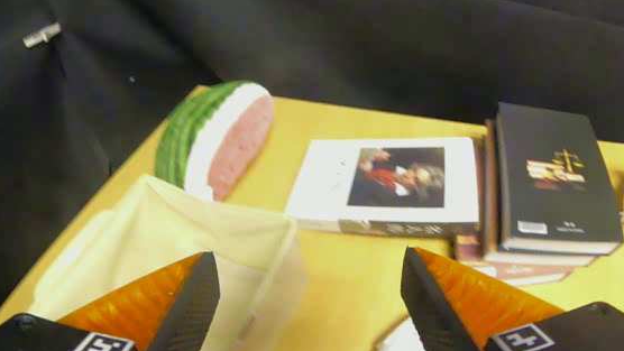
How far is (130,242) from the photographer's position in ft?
1.30

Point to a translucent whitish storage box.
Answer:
(250, 287)

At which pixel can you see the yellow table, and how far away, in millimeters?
(335, 331), 427 millimeters

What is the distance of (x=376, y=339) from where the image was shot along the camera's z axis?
0.41 m

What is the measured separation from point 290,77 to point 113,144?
26.87 inches

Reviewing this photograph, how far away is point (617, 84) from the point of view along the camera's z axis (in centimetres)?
60.3

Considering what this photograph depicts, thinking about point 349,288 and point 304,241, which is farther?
point 304,241

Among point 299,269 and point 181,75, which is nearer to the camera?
point 299,269

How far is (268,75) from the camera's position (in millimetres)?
831

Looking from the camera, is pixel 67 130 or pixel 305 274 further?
pixel 67 130

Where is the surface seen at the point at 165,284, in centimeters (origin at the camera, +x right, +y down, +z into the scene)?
(-5.3, 4.8, 12.4)

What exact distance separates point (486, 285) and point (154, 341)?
0.11 meters

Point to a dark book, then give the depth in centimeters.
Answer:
(553, 179), 40.5 centimeters

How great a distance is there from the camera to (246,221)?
0.37 m

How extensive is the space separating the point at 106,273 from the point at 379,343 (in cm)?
33.1

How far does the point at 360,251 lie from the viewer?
50.3 cm

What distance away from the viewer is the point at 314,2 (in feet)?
2.19

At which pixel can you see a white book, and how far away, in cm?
(391,185), 51.0 cm

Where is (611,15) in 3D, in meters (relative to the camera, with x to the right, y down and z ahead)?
(0.613, -0.328, 0.488)

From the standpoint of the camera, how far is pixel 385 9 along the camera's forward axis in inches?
25.20

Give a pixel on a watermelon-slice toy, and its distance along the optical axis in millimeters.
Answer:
(217, 135), 535 millimeters

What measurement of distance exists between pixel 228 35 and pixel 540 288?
82.6cm
